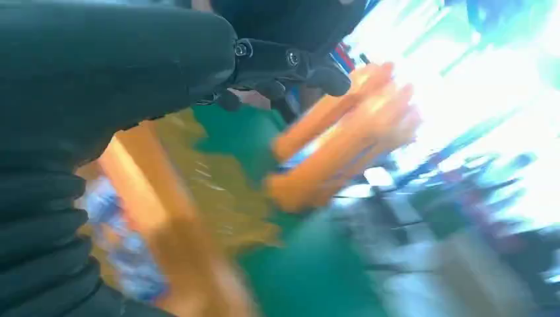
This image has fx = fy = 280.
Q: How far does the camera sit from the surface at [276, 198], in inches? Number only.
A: 20.6
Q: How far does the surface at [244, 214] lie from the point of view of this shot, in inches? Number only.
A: 16.7
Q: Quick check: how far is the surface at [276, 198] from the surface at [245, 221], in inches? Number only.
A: 4.5
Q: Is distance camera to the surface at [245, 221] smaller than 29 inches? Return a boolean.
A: true
